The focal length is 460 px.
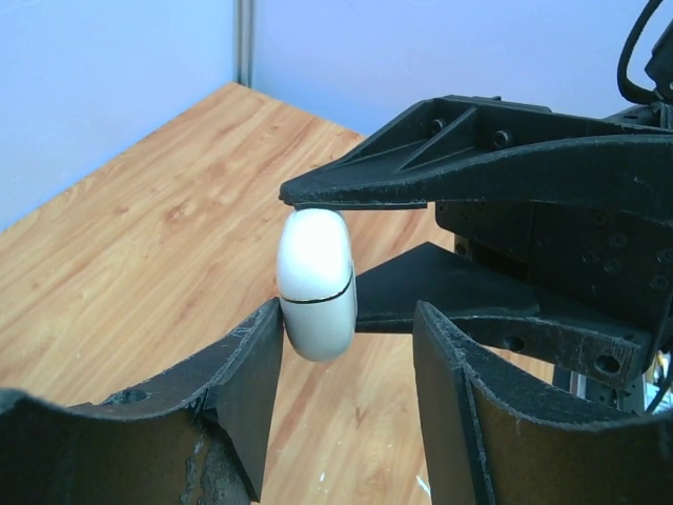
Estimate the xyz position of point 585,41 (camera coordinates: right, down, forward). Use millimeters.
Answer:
(369, -313, 657)

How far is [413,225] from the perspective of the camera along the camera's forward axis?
0.715 m

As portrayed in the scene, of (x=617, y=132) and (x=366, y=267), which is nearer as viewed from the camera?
(x=617, y=132)

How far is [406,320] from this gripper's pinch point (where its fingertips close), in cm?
3.0

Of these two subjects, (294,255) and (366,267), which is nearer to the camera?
(294,255)

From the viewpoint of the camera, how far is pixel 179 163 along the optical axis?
2.374ft

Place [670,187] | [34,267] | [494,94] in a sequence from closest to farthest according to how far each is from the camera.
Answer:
[670,187] < [34,267] < [494,94]

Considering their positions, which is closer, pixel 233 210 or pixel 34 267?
pixel 34 267

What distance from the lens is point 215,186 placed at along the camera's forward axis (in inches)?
27.64

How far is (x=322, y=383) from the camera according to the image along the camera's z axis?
51.3cm

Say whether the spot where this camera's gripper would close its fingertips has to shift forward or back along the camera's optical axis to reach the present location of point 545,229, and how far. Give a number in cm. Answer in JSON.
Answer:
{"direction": "forward", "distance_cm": 1.9}

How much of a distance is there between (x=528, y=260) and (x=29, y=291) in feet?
1.835

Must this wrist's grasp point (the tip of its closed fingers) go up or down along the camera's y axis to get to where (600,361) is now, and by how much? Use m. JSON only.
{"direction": "down", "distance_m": 0.020}

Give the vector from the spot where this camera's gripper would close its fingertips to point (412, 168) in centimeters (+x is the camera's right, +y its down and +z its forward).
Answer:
(2.2, -4.7, 0.7)

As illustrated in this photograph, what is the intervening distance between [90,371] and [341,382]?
267 millimetres

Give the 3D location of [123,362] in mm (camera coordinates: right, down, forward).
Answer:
(-229, 119, 495)

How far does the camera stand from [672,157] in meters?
0.117

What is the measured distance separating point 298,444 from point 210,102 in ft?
2.113

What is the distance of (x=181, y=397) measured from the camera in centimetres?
7.3

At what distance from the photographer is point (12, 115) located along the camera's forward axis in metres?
0.538

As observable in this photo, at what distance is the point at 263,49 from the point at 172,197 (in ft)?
1.300

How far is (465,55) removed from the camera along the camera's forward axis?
74.0 cm

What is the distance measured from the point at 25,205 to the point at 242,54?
1.627ft

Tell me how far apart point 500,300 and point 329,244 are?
77mm

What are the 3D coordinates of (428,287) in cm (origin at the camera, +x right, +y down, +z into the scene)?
(3.7, 1.4, 18.3)

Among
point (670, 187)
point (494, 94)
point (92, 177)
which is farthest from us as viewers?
point (494, 94)

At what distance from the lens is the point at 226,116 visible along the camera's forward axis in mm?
831
